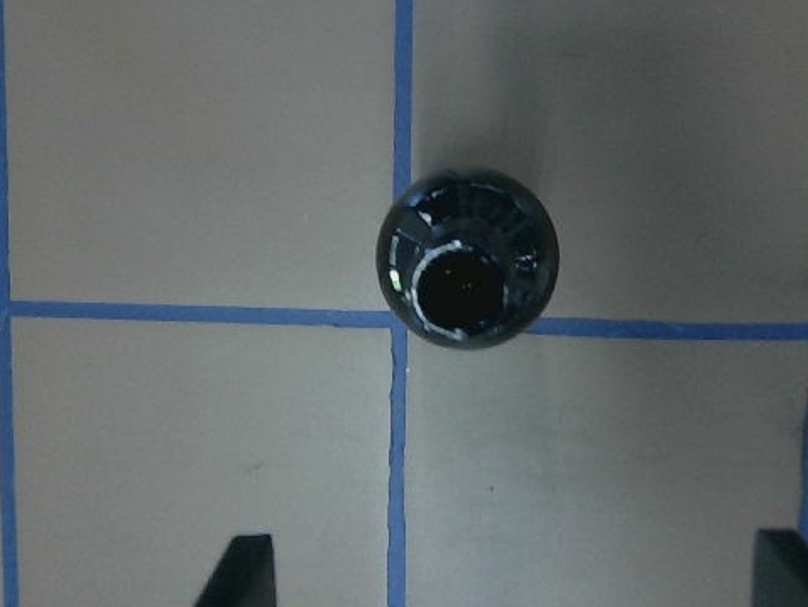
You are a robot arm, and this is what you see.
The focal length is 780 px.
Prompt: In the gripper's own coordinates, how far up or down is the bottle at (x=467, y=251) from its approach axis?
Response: 5.3 cm up

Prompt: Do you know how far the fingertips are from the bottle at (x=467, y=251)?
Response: Approximately 12.1 cm

